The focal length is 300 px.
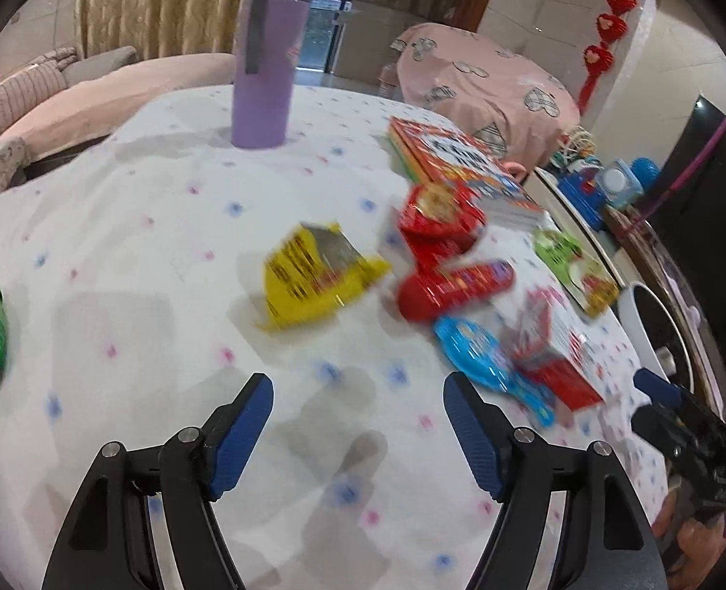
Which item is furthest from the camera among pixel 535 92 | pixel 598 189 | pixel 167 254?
pixel 535 92

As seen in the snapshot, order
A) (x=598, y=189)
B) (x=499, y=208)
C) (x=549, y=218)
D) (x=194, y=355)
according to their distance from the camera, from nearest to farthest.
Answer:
(x=194, y=355) → (x=499, y=208) → (x=549, y=218) → (x=598, y=189)

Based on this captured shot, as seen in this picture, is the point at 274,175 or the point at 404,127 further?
the point at 404,127

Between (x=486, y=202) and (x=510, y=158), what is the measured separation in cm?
130.9

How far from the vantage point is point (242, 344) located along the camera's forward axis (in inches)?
5.78

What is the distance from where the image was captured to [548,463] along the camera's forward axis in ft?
0.189

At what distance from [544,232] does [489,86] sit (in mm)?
1388

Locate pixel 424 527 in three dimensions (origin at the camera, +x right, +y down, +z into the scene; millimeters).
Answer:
(31, 114, 110)

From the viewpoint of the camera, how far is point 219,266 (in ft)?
0.564

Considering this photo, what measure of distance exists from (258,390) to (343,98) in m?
0.506

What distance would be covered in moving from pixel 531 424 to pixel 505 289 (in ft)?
0.320

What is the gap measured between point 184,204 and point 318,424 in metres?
0.190

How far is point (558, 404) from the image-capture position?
17.4 centimetres

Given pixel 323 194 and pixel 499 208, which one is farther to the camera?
pixel 499 208

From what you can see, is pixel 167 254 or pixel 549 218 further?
pixel 549 218

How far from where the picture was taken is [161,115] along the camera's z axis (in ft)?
0.960

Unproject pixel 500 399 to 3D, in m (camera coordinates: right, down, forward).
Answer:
(0.088, 0.066, 0.165)

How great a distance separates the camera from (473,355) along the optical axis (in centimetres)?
16.4

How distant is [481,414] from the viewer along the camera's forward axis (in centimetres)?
8.4

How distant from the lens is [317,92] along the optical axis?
0.430 meters

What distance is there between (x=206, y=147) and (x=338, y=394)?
0.905 feet

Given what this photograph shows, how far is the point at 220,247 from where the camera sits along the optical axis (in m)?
0.181

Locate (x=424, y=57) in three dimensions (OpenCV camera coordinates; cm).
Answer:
(37.9, -142.3, 132.3)
